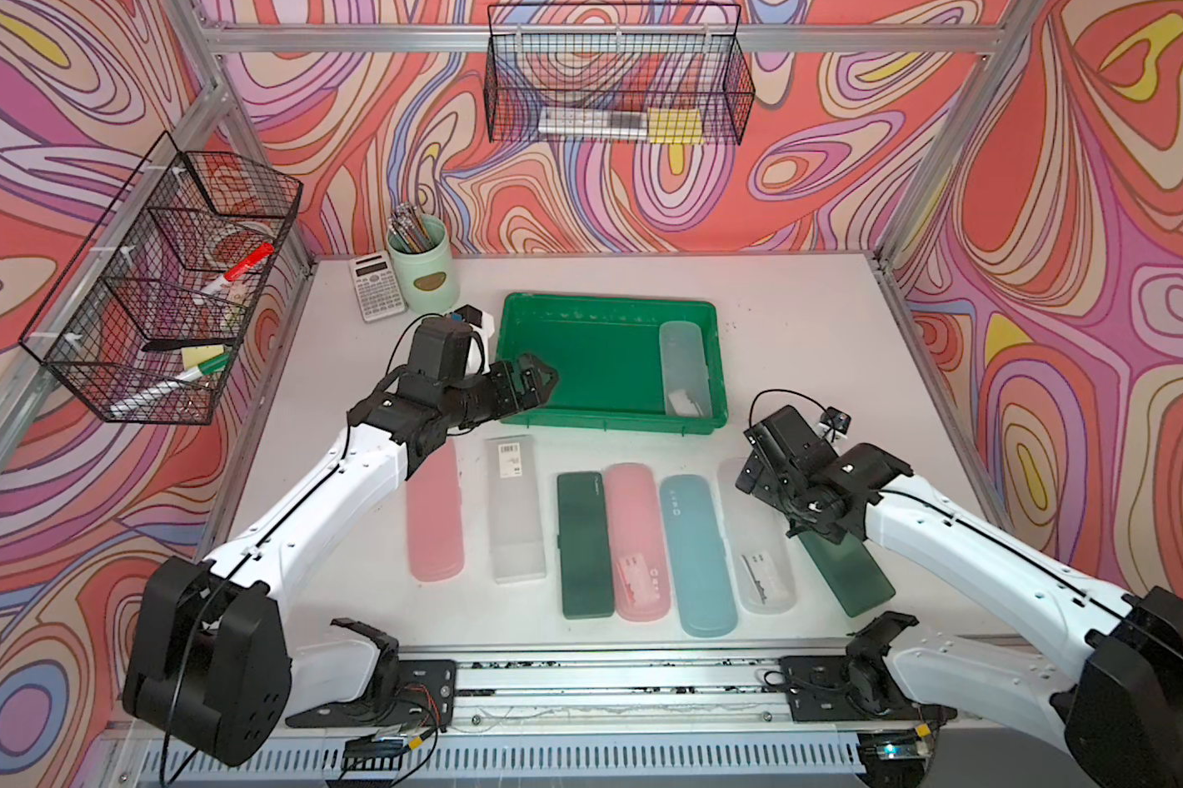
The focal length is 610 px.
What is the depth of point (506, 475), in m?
0.91
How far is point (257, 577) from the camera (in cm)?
43.0
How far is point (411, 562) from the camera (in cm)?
84.5
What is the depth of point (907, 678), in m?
0.62
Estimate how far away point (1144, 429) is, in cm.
70.7
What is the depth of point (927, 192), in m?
1.13
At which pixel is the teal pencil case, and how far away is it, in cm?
(702, 586), 82.2 cm
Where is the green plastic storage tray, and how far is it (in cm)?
(604, 351), 110.2 cm
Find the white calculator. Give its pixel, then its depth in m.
(377, 291), 1.155 m
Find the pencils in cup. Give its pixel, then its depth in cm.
(405, 224), 104.3 cm
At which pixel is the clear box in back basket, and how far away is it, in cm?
(558, 122), 83.3 cm
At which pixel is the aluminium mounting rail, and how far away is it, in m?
(705, 690), 0.773 m
